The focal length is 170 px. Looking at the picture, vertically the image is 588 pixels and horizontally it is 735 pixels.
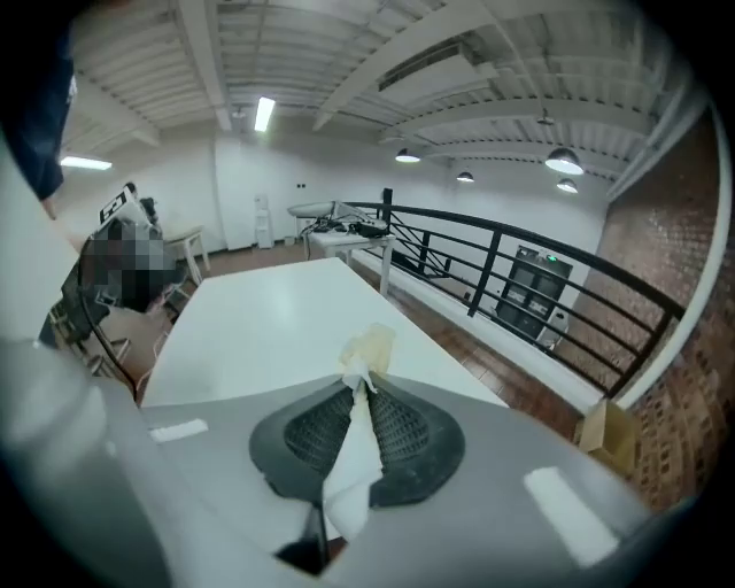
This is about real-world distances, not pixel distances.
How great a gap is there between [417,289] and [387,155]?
389.4 centimetres

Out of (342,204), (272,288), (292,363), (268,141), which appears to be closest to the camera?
(292,363)

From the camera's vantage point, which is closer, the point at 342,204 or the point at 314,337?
the point at 314,337

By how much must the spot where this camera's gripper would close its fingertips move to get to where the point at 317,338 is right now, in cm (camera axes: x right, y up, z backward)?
(-9.2, -4.7, -23.1)

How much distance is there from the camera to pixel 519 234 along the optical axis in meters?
0.918

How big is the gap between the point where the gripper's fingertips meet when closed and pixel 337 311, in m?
0.320

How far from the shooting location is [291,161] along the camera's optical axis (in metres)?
2.963

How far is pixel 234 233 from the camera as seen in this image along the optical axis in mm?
3187

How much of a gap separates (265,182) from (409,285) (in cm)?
353.5

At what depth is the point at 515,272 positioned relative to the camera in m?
4.020

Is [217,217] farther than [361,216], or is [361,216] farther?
[217,217]

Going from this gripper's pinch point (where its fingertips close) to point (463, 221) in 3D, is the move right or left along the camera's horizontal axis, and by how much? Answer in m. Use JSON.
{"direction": "right", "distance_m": 0.800}

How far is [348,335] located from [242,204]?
411.5 centimetres

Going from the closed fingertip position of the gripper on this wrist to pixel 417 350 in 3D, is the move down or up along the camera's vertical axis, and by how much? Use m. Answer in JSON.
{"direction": "down", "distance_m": 0.065}

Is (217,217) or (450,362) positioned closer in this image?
(450,362)

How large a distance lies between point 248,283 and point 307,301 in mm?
256

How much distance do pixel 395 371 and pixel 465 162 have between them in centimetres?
648.9

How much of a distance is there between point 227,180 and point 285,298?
3.978 meters

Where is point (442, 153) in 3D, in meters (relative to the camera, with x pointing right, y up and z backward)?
(2.054, 3.666, -3.733)

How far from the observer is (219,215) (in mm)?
2904

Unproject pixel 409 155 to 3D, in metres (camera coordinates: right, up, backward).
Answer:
(0.809, 2.519, -2.736)

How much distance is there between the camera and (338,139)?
308.8cm

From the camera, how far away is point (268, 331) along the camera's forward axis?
0.342 m

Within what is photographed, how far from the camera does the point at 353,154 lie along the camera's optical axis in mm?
3402

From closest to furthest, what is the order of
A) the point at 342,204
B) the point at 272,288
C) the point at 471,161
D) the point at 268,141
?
1. the point at 272,288
2. the point at 342,204
3. the point at 268,141
4. the point at 471,161

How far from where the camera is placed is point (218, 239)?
3.131 m

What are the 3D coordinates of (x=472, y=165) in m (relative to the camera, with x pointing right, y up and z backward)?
(3.249, 3.780, -4.145)
